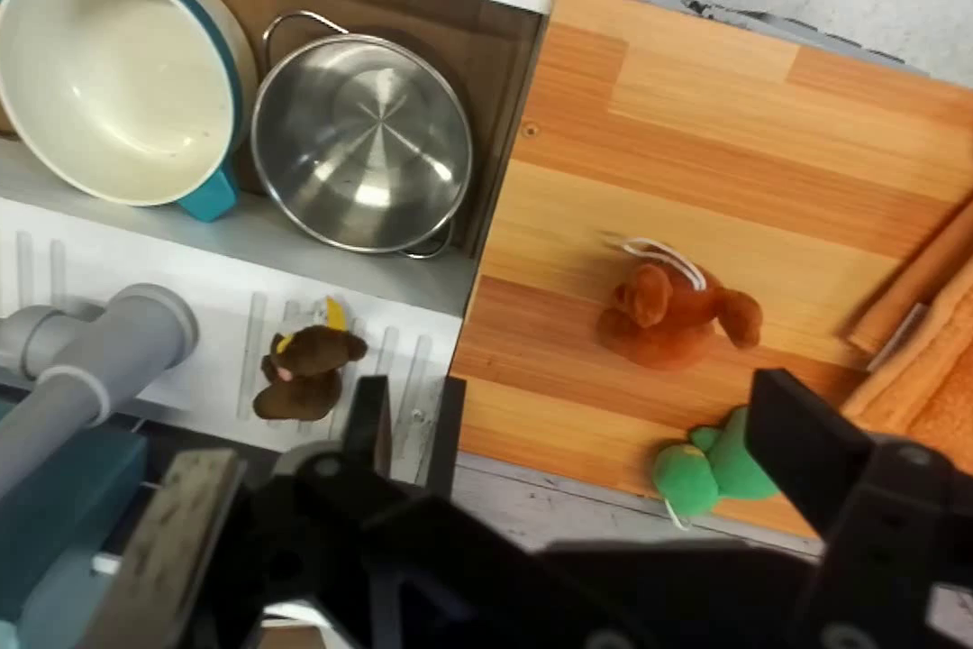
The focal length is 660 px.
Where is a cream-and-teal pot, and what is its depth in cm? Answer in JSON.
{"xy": [121, 100], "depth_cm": 39.6}
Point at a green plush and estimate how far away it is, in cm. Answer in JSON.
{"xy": [716, 474], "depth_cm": 34.7}
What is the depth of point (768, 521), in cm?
38.2
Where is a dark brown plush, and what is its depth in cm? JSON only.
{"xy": [304, 370], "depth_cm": 32.0}
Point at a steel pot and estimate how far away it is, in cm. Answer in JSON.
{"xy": [365, 143], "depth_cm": 38.9}
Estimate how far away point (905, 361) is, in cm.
31.9
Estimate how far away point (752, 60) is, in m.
0.280
